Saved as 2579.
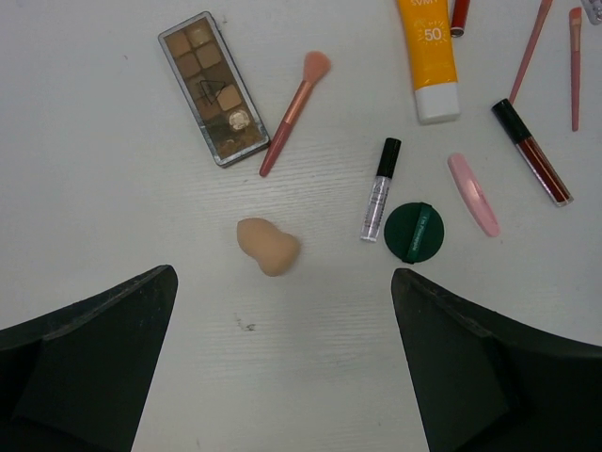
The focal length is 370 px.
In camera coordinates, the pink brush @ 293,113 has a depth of 0.32 m.
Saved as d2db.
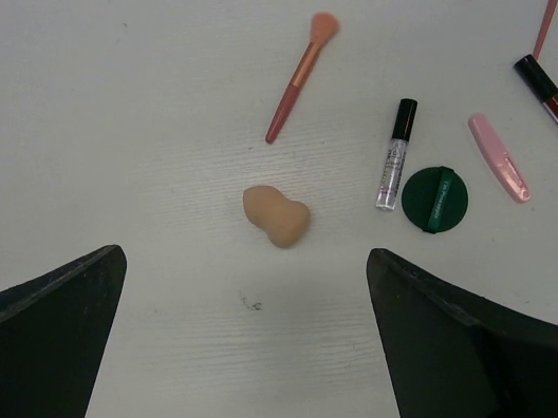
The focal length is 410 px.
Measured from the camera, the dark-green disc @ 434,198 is 0.33 m away.
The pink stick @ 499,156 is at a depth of 0.33 m.
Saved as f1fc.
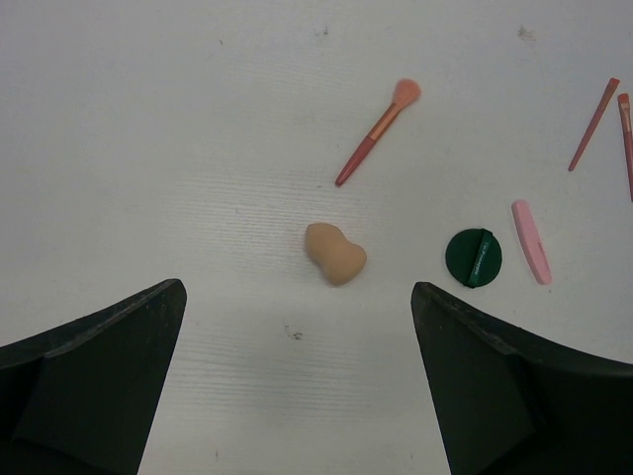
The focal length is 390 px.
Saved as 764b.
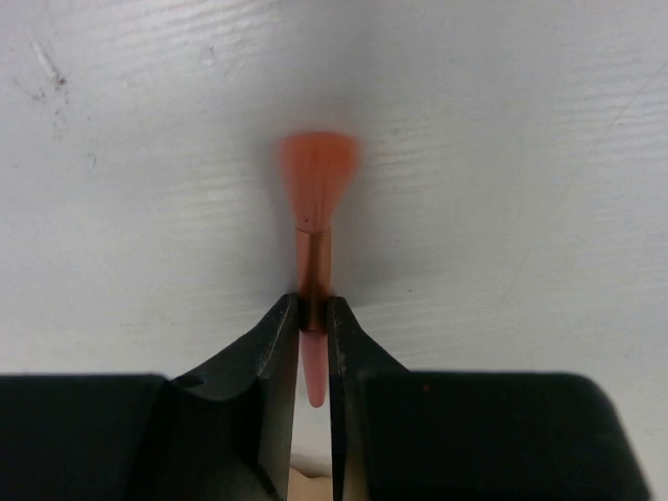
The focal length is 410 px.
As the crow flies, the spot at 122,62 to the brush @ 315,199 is 0.06 m.
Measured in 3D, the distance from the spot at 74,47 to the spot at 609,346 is 0.21 m.
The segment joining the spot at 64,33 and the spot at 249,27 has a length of 0.05 m.
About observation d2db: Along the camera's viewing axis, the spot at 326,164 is 0.34 m out.
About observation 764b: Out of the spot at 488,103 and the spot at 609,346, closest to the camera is the spot at 488,103.
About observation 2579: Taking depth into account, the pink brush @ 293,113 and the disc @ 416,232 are 0.14 m apart.
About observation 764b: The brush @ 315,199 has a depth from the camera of 0.12 m.
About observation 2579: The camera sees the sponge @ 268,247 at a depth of 0.29 m.
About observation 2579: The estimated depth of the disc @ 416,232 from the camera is 0.31 m.
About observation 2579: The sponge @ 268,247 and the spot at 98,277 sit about 0.17 m from each other.
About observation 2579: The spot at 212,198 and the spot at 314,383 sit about 0.19 m from each other.
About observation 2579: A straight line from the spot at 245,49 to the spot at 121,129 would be 0.13 m long.
